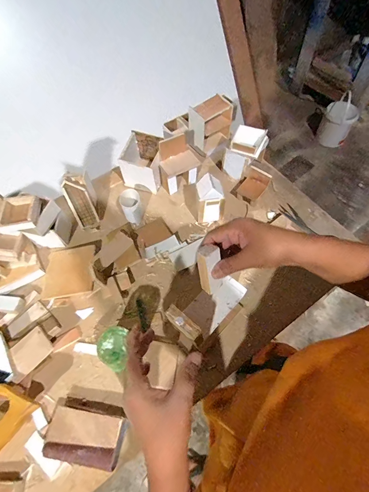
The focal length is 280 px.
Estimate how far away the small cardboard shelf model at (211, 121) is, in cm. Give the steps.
Endpoints: (209, 98), (209, 155)
Physical span ~ 13.6 cm
Span in pixels = 155 - 98 = 57 px
Depth = focal length * physical span / span in pixels = 280 * 13.6 / 57 = 66.8 cm
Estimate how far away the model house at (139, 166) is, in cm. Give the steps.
Endpoints: (138, 131), (138, 188)
Physical span ~ 13.2 cm
Span in pixels = 188 - 131 = 57 px
Depth = focal length * physical span / span in pixels = 280 * 13.2 / 57 = 64.8 cm
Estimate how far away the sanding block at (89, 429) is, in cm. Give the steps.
Endpoints: (48, 424), (122, 442)
Physical span ~ 11.4 cm
Span in pixels = sqrt((122 - 48)**2 + (442 - 424)**2) = 76 px
Depth = focal length * physical span / span in pixels = 280 * 11.4 / 76 = 42.0 cm
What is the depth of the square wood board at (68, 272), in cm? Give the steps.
Endpoints: (68, 248), (68, 297)
Physical span ~ 9.7 cm
Span in pixels = 297 - 248 = 49 px
Depth = focal length * physical span / span in pixels = 280 * 9.7 / 49 = 55.4 cm
